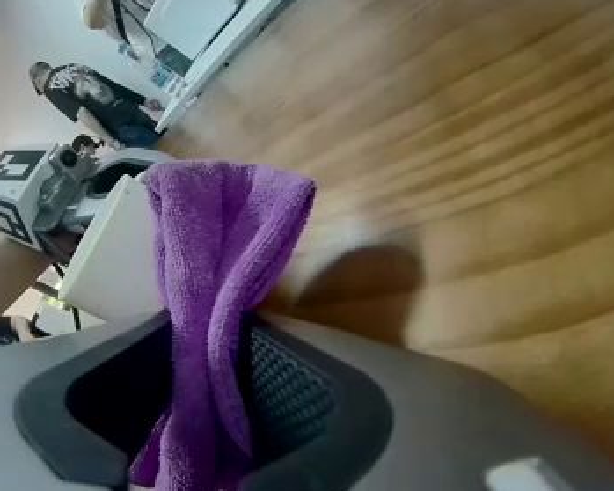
the cloth at x=215, y=254 depth (from camera): 101 millimeters
the surface at x=211, y=417 depth (from camera): 95 millimeters
distance camera to the surface at x=271, y=87: 270 millimeters
Euclidean the surface at x=255, y=284–the cloth at x=215, y=254: 20 millimeters
est. distance the surface at x=407, y=146 to the surface at x=335, y=131: 58 millimeters
camera-to-surface at x=407, y=146 distance: 132 millimeters
